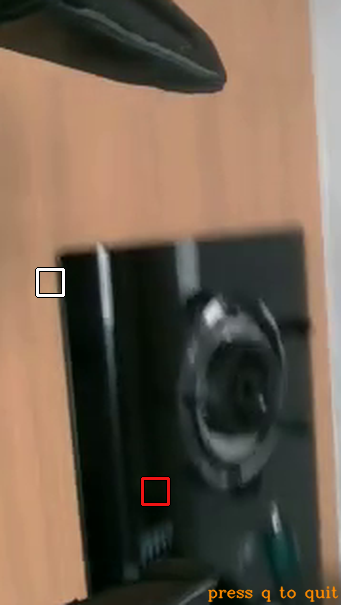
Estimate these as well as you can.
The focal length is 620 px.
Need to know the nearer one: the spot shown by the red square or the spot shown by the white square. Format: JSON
{"value": "spot shown by the white square"}
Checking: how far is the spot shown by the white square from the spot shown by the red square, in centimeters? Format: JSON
{"value_cm": 22.0}
